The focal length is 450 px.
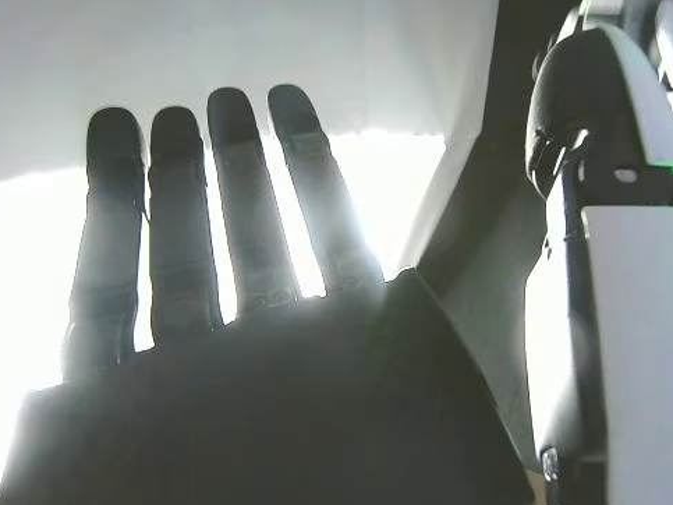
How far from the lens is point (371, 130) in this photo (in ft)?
1.75

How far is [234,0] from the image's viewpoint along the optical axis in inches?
14.65

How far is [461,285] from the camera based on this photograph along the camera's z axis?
86.0 centimetres

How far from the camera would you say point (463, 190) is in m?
0.73

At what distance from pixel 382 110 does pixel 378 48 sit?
0.07m

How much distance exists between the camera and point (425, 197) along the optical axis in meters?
0.67

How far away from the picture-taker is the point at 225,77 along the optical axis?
390mm

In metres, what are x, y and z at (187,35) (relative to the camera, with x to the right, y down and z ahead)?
(-0.121, -0.175, 0.360)

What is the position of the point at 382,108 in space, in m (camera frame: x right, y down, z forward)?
(0.055, -0.173, 0.529)

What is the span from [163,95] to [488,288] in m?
0.69

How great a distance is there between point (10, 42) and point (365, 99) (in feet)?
1.08

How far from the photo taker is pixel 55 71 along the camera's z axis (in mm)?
315

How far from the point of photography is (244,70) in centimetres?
40.0

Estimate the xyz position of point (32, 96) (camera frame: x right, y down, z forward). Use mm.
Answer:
(-213, -109, 313)

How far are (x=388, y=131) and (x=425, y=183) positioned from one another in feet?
0.43

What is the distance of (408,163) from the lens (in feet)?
1.99
